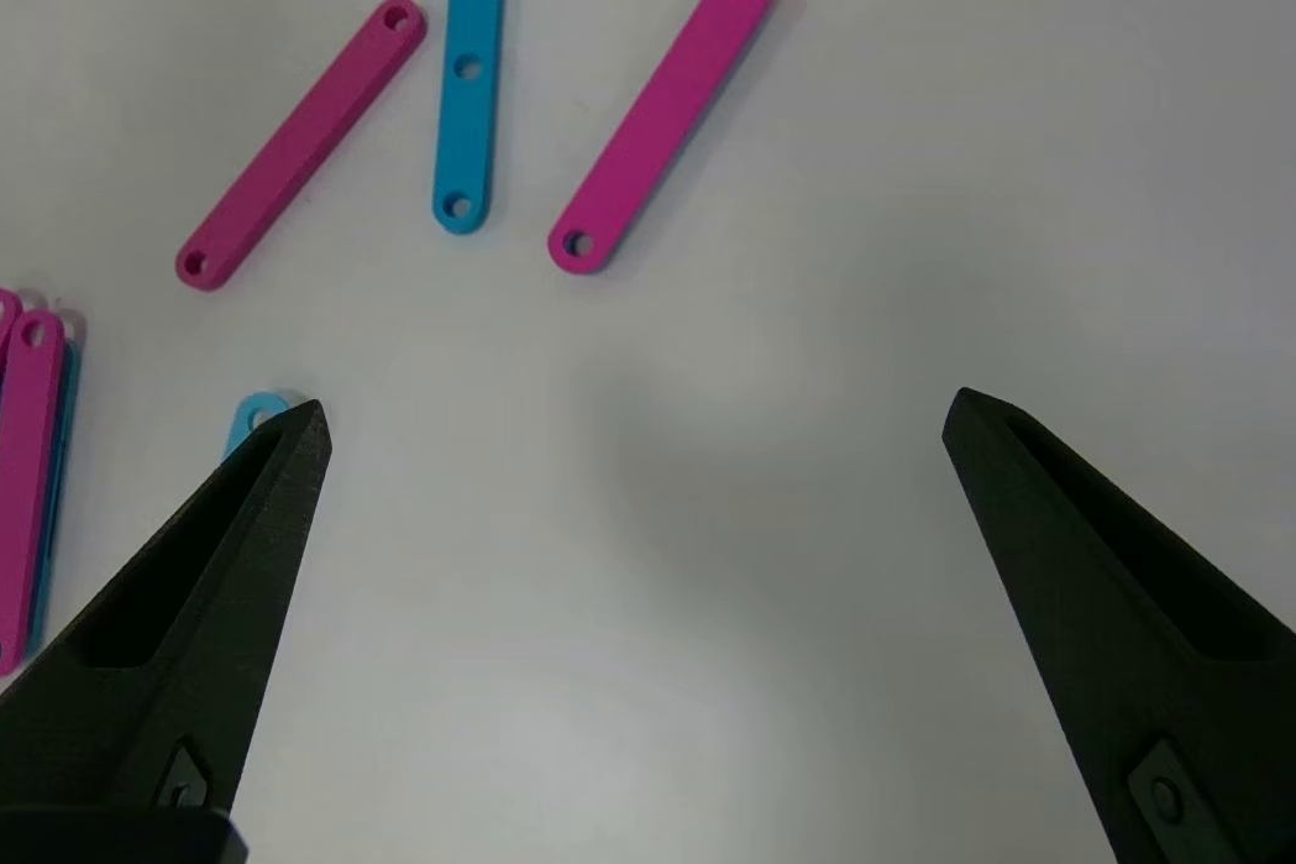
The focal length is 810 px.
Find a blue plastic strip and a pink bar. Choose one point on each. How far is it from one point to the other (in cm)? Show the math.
Blue plastic strip: pixel (467, 115), depth ~ 27.2 cm
Pink bar: pixel (682, 88), depth ~ 25.5 cm
Difference in the image plane ~ 7.1 cm
Depth difference = 27.2 - 25.5 = 1.7 cm
Total distance = sqrt(difference in the image plane**2 + depth difference**2) = sqrt(7.1**2 + 1.7**2) = 7.3 cm
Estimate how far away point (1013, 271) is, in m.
0.243
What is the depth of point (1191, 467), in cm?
22.7
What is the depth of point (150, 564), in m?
0.091
